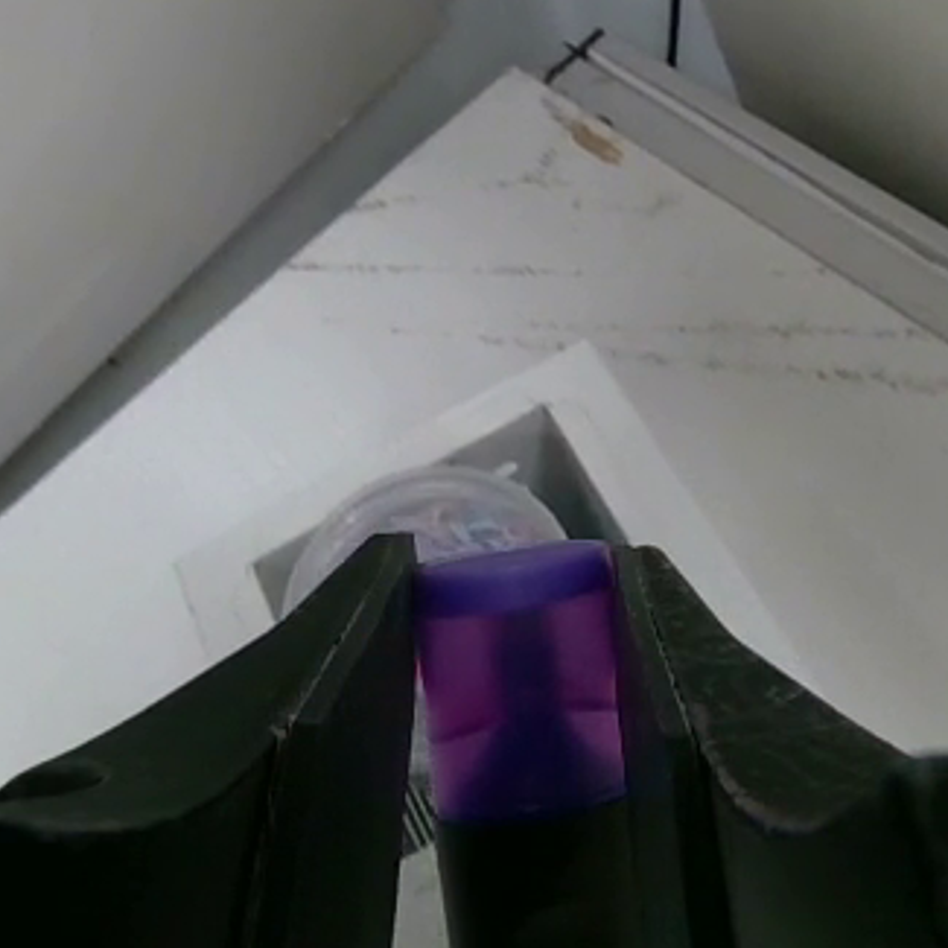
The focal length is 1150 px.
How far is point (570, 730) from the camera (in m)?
0.138
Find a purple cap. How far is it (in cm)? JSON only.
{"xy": [517, 654], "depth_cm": 13.8}
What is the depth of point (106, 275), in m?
0.496
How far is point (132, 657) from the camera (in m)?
0.396
